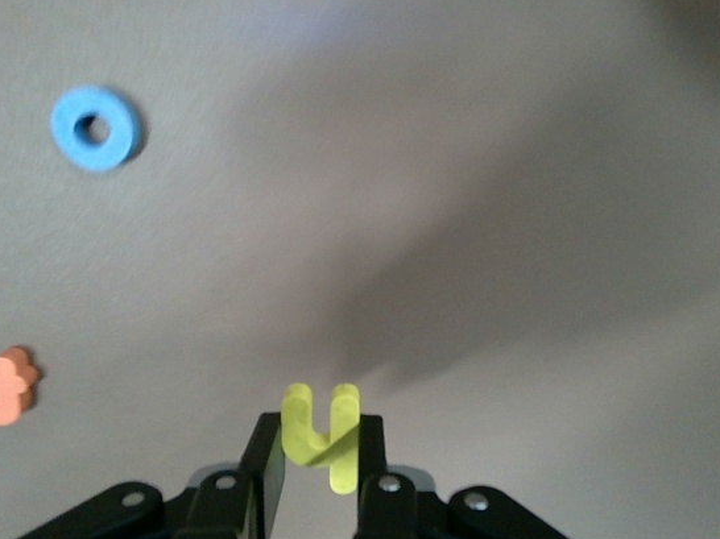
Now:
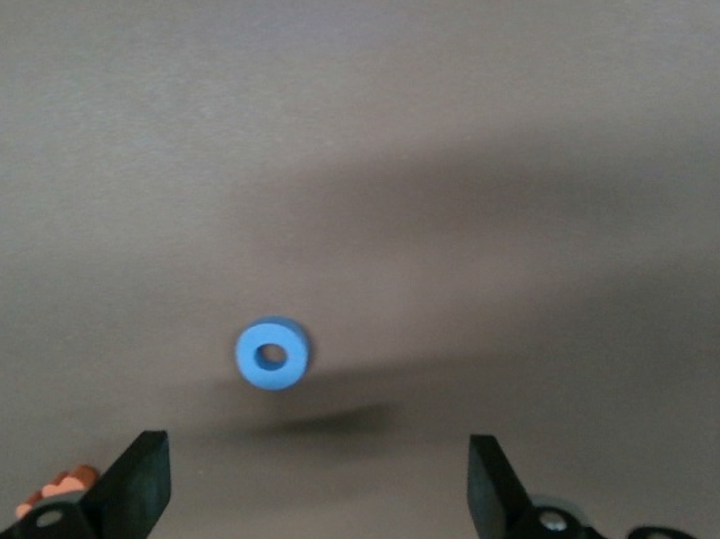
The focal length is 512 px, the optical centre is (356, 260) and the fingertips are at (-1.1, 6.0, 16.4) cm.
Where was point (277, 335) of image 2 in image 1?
[101, 104]
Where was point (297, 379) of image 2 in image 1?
[120, 161]
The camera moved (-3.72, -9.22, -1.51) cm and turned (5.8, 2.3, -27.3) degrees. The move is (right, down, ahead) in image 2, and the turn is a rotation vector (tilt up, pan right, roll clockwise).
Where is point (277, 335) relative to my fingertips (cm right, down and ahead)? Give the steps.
Same point in image 1: (101, 104)
Lens distortion: small
Corrected for the turn = (101, 104) rotated by (-5.8, -2.3, 27.3) degrees = (172, 54)
Shift in y = 54 - 335 = -281 px
Pixels from centre = 54 - 260 = -206 px
Depth = (focal length × move down - pixels from centre × move ahead) / shift = (512 × (-9.22) - (-206) × (-1.51)) / (-281) = (-4720.64 - 311.06) / (-281) = -5031.7 / (-281) = 17.9 cm
Right of the camera = (x - centre x) × depth / focal length = (277 - 356) × 17.9 / 512 = -2.8 cm
Down from the camera = (y - centre y) × depth / focal length = (335 - 260) × 17.9 / 512 = 2.6 cm
From the fingertips = (right, down, depth) - fingertips = (-2.8, 2.6, 17.9) - (-1.1, 6.0, 16.4) = (-1.7, -3.4, 1.5) cm
Between the fingers? no
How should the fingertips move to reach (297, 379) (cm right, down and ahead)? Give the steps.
Same point in image 1: (120, 161)
Lens distortion: small
Corrected for the turn = (120, 161) rotated by (-5.8, -2.3, 27.3) degrees = (161, 110)
Shift in y = 110 - 379 = -269 px
Pixels from centre = 110 - 260 = -150 px
Depth = (focal length × move down - pixels from centre × move ahead) / shift = (512 × (-9.22) - (-150) × (-1.51)) / (-269) = (-4720.64 - 226.5) / (-269) = -4947.14 / (-269) = 18.4 cm
Right of the camera = (x - centre x) × depth / focal length = (297 - 356) × 18.4 / 512 = -2.1 cm
Down from the camera = (y - centre y) × depth / focal length = (379 - 260) × 18.4 / 512 = 4.3 cm
From the fingertips = (right, down, depth) - fingertips = (-2.1, 4.3, 18.4) - (-1.1, 6.0, 16.4) = (-1.0, -1.7, 2.0) cm
Between the fingers? no
